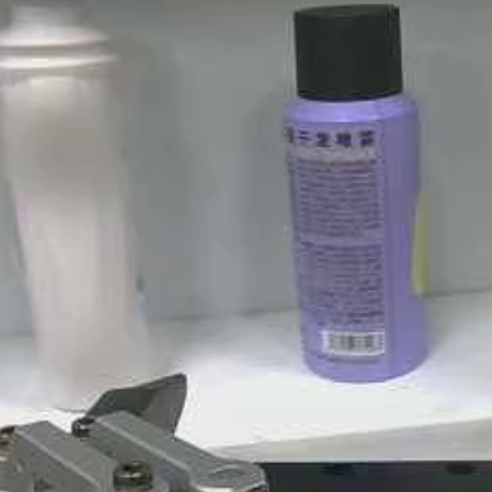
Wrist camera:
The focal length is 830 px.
For a two-finger grasp, how wide is the purple bottle at x=350, y=116?
1. 1.3 cm
2. 4.2 cm
3. 2.3 cm

2

Check whether the black cap at x=345, y=43 measures more than 5.3 cm from side to side.
1. No
2. Yes

1

How long is the purple bottle at x=350, y=116?
1. 25.8 cm
2. 12.4 cm
3. 53.9 cm

2

